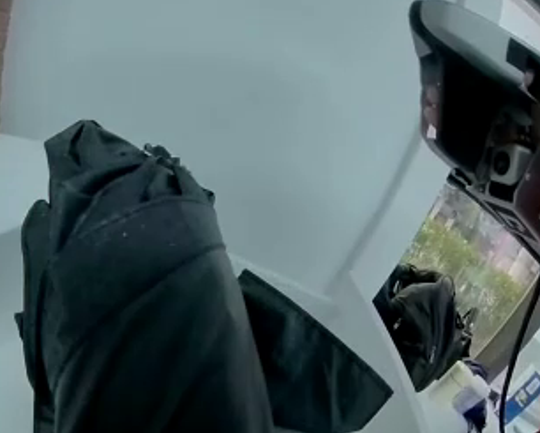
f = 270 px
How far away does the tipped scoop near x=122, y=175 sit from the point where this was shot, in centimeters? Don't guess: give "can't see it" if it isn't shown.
can't see it

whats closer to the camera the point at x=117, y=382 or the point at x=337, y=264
The point at x=117, y=382 is in front.

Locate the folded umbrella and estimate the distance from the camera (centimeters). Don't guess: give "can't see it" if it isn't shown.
x=140, y=326, 6.3 cm

